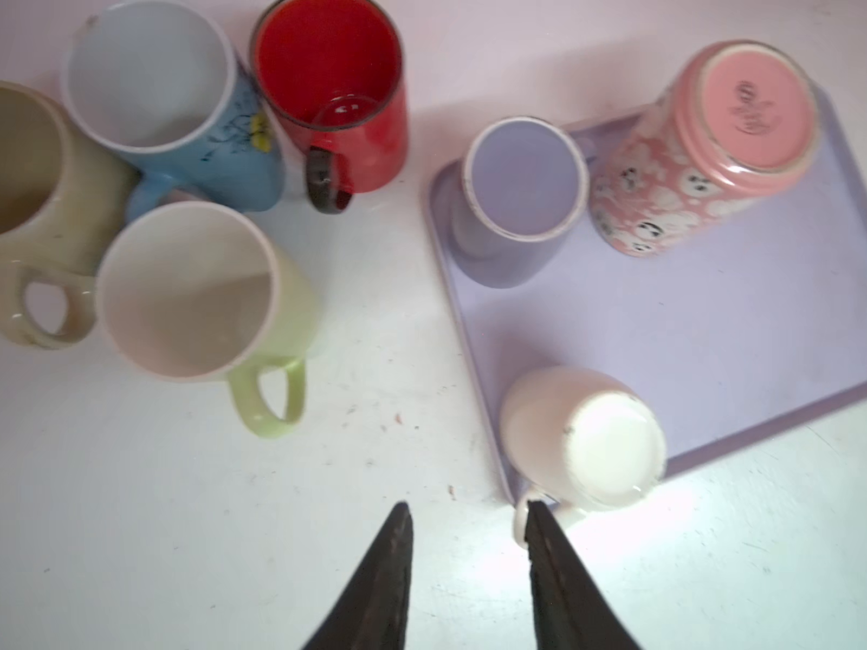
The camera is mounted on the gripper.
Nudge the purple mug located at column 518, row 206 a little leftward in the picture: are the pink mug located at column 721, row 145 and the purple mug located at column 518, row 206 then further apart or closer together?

further apart

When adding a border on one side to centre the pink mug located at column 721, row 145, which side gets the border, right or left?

right

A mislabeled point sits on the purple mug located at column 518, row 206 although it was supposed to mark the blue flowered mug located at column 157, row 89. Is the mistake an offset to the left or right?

right

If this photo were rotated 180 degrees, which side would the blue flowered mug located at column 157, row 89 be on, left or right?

right

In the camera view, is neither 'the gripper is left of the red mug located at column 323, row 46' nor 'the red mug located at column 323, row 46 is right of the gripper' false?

no

